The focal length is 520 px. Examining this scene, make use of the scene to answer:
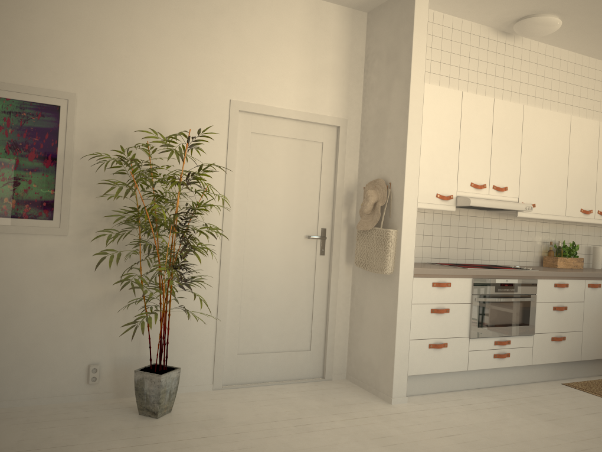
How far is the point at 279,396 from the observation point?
11.9 ft

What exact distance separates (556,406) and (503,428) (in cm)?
75

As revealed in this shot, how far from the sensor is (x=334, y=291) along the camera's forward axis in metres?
4.06

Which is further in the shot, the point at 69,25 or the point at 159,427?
the point at 69,25

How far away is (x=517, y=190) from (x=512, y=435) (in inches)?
82.8

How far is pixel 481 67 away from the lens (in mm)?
4250

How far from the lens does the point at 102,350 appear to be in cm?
334

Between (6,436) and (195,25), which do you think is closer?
(6,436)

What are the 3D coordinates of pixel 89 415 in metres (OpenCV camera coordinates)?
(-1.23, 1.11, 3.06)

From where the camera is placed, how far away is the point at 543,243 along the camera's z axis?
508cm

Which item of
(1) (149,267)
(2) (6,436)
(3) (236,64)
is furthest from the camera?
(3) (236,64)

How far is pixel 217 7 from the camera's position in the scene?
11.8 ft

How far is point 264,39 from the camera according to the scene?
3.77 metres

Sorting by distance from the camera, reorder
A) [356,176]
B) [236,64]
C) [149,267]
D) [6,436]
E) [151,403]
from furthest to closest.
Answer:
1. [356,176]
2. [236,64]
3. [149,267]
4. [151,403]
5. [6,436]

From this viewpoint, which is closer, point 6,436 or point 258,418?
point 6,436

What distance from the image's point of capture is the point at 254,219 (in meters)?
3.80

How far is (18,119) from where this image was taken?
3.09 metres

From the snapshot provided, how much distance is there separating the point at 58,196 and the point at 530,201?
12.2 feet

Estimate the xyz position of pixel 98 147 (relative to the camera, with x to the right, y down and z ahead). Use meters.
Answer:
(-1.28, -0.50, 3.30)

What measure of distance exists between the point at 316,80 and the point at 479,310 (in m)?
2.14

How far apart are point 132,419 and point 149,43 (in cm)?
235

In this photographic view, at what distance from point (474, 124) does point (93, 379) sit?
11.1ft

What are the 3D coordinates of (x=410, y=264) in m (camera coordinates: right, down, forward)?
(0.76, 0.27, 3.63)
